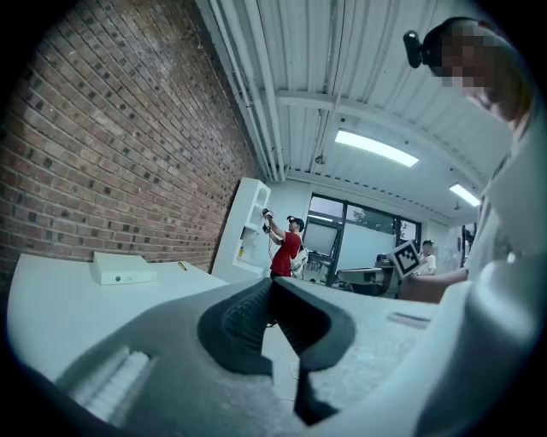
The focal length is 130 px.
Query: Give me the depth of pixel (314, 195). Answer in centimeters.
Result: roughly 320.2 centimeters
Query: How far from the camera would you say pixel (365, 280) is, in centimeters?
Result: roughly 23.1 centimeters
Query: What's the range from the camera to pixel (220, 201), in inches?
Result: roughly 58.6 inches
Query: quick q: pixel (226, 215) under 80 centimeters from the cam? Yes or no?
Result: no
